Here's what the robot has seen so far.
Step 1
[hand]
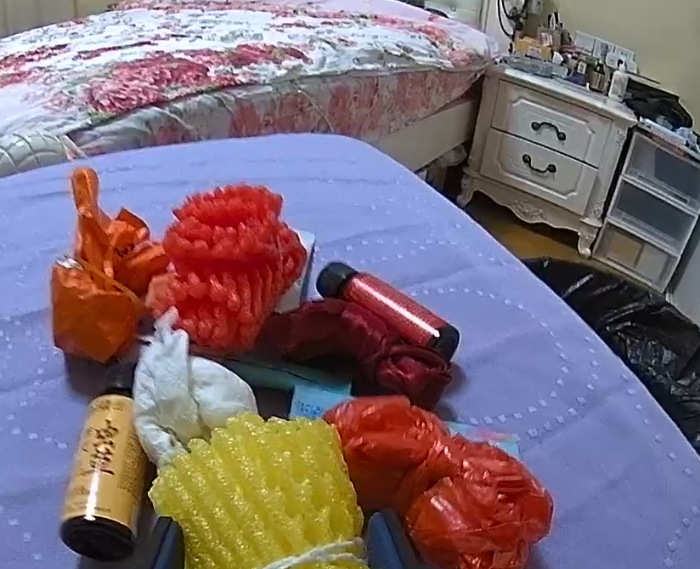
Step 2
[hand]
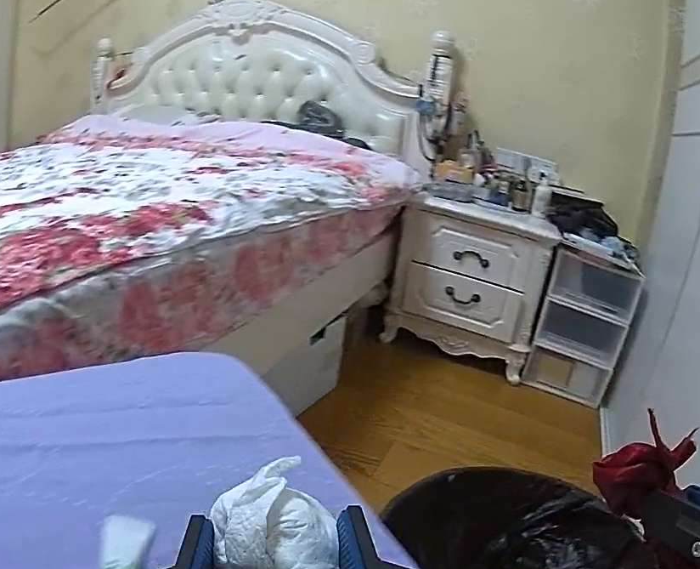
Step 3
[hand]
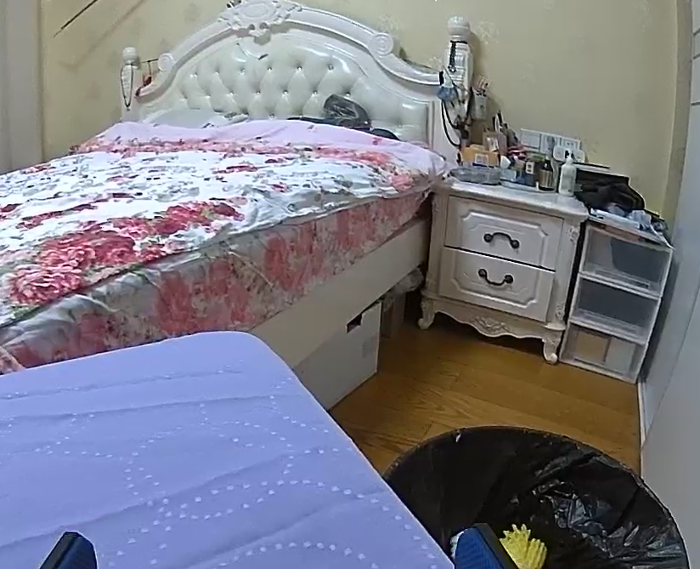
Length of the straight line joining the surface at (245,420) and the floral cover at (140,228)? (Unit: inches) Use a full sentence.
Between the surface at (245,420) and the floral cover at (140,228), the distance is 21.9 inches.

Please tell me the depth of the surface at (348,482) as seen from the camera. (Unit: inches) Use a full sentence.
Along the camera's viewing axis, the surface at (348,482) is 11.0 inches out.

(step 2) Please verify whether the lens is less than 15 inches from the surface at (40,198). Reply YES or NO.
NO

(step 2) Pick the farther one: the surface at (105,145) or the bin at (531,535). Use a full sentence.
Comparing the surface at (105,145) with the bin at (531,535), the object at greater depth is the surface at (105,145).

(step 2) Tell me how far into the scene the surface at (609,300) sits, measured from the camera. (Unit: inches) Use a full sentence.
The camera is separated from the surface at (609,300) by 65.0 inches.

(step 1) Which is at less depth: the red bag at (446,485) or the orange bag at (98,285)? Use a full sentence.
The nearer to the camera, of the red bag at (446,485) and the orange bag at (98,285), is the red bag.

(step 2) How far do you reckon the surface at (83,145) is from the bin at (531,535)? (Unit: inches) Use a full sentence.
The straight-line distance between the surface at (83,145) and the bin at (531,535) is 84.5 inches.

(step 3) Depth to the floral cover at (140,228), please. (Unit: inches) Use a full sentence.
In camera coordinates, the floral cover at (140,228) has a depth of 31.0 inches.

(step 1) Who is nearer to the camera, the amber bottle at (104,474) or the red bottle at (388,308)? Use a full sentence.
Measured from the camera, the closer of the amber bottle at (104,474) and the red bottle at (388,308) is the amber bottle.

